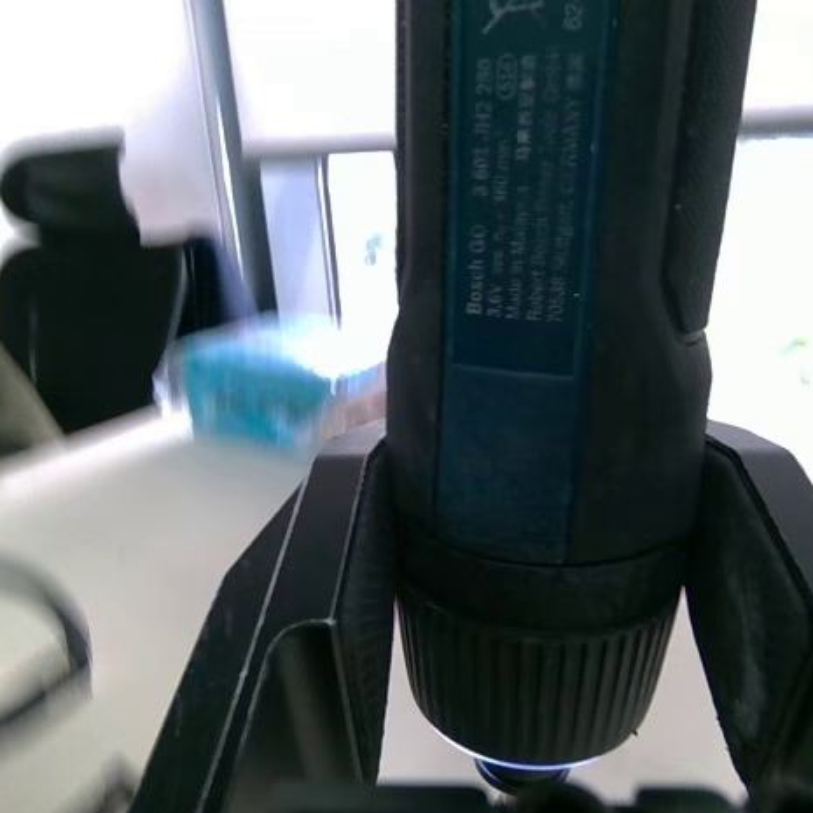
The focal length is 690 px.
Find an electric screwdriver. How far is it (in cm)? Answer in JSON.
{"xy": [569, 126], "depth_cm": 5.9}
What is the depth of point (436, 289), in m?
0.07
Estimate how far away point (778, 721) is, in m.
0.06
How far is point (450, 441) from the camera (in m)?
0.07
